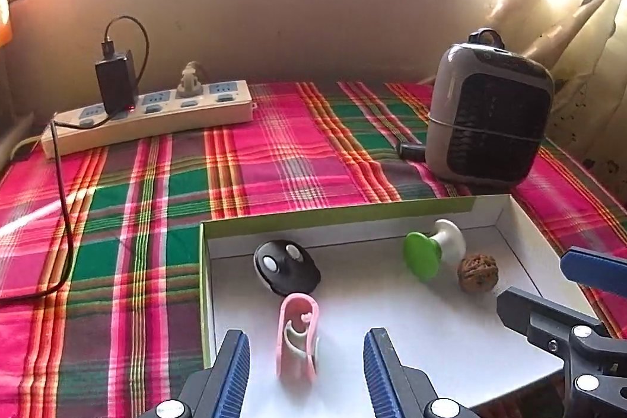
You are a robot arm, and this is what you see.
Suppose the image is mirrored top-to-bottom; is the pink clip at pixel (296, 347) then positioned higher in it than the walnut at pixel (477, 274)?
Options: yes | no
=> yes
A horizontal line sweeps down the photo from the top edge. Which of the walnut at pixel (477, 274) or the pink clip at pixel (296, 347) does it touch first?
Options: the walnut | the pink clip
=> the walnut
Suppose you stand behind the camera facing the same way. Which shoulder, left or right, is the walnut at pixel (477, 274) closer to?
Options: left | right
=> right
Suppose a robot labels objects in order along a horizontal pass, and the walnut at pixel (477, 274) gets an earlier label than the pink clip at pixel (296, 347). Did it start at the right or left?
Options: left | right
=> right
